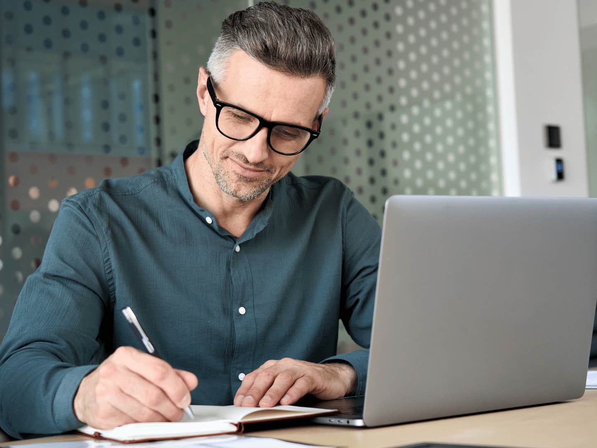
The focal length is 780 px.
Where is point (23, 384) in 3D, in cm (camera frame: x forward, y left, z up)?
(107, 38, -22)

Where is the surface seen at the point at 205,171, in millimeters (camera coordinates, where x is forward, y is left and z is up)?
(1527, 183, 103)

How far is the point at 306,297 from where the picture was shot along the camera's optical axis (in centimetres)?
158

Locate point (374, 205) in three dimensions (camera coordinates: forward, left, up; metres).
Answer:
(3.31, -0.32, 0.08)

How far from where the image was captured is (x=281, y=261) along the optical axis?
5.12 ft

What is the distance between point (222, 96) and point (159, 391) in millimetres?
693

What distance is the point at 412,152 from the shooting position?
3.48 m

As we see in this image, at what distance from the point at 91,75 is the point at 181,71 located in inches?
13.3

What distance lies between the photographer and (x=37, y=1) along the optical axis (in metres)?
2.47

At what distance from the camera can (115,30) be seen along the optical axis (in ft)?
8.60

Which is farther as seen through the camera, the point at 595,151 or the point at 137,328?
the point at 595,151

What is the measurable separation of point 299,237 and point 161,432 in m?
0.77

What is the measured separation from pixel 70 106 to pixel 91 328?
140 centimetres

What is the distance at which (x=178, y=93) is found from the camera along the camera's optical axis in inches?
108

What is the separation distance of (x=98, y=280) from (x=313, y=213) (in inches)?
19.8

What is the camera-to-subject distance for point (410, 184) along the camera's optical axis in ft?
11.4

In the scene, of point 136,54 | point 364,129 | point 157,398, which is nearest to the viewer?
point 157,398

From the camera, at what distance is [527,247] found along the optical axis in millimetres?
1016

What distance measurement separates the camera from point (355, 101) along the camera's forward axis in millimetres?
3298

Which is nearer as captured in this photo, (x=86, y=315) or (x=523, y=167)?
(x=86, y=315)

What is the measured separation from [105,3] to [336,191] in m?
1.32

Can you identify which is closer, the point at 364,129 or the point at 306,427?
the point at 306,427

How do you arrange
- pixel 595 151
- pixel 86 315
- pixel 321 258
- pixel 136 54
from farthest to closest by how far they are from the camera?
pixel 595 151 > pixel 136 54 > pixel 321 258 > pixel 86 315
